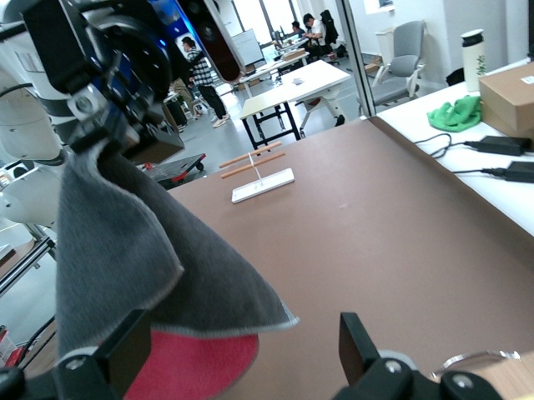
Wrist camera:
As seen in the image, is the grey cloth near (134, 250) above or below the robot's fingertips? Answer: above
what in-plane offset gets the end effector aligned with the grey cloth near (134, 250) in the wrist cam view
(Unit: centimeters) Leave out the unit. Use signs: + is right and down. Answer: (-7.6, -2.2)
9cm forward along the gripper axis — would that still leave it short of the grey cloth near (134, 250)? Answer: no
